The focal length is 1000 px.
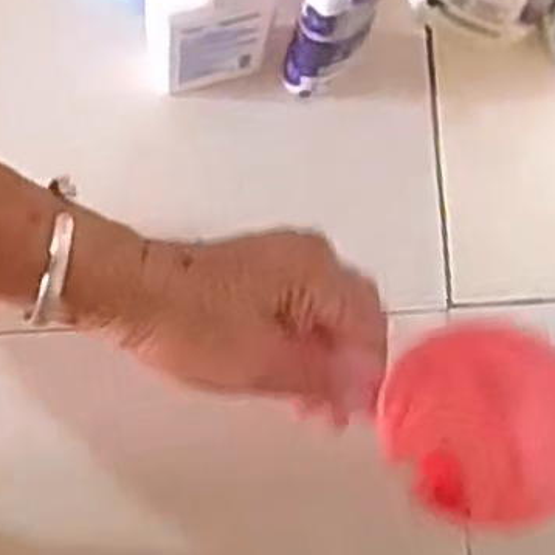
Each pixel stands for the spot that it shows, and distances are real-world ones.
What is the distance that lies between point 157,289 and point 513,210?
30.8cm

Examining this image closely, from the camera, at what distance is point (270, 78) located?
59.6 centimetres

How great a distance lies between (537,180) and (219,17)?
0.715 feet

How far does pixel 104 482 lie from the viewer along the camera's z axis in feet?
1.792

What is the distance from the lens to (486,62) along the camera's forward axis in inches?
24.12

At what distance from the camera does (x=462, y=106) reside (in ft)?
2.018

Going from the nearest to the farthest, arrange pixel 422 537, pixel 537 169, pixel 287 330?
pixel 287 330, pixel 422 537, pixel 537 169

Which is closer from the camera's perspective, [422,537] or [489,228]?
[422,537]

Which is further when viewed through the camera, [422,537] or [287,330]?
[422,537]

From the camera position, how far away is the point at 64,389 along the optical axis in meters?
0.561

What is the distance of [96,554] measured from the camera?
531 millimetres

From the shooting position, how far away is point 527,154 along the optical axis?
2.004 ft

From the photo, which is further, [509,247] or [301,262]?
[509,247]

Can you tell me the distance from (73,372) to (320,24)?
22.8 cm

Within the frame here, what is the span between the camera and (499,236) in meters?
0.632

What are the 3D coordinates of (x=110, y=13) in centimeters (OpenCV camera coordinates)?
(-10.0, -15.7, 61.3)

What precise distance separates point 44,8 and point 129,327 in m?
0.311

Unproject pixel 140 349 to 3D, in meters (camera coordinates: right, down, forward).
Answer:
(-0.053, 0.028, 0.385)

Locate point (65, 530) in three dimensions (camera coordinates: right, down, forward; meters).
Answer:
(-0.116, 0.139, 0.532)

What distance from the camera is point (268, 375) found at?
396 mm

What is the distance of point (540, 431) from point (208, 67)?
0.281 m

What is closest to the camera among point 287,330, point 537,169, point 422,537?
point 287,330

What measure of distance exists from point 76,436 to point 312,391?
204 mm
